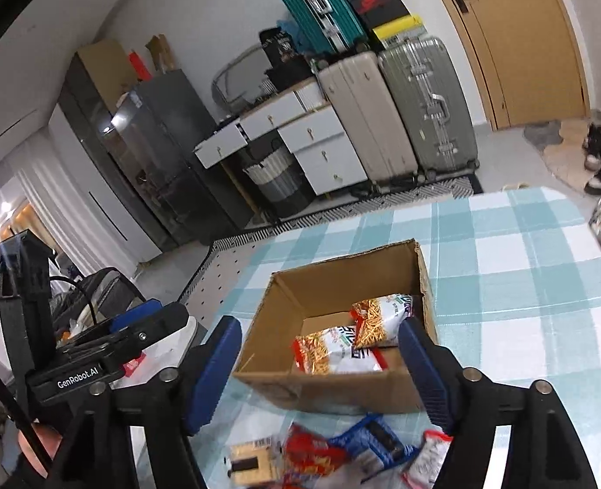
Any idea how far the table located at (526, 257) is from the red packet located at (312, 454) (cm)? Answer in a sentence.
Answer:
Going straight from the table located at (526, 257) to the red packet located at (312, 454) covers 39.9 centimeters.
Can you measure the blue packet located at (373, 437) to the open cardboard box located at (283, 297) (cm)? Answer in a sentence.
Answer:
The blue packet located at (373, 437) and the open cardboard box located at (283, 297) are 23.4 centimeters apart.
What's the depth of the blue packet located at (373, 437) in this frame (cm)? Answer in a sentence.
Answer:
The distance from the camera to the blue packet located at (373, 437) is 22.2 centimeters.
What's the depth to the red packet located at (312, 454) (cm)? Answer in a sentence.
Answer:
Along the camera's viewing axis, the red packet located at (312, 454) is 21.4 centimeters out.
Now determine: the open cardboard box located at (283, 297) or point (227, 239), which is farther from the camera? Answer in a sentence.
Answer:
Given the open cardboard box located at (283, 297) and point (227, 239), the farther one from the lens is point (227, 239).
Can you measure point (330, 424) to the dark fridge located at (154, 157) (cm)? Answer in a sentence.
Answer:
The dark fridge located at (154, 157) lies at a distance from point (330, 424) of about 242.3 centimeters.
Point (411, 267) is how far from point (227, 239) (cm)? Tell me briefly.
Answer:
Straight-line distance, point (227, 239) to point (411, 267): 219.5 centimeters.
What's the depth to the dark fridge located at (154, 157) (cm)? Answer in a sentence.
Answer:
The camera sees the dark fridge located at (154, 157) at a depth of 204.0 centimeters.
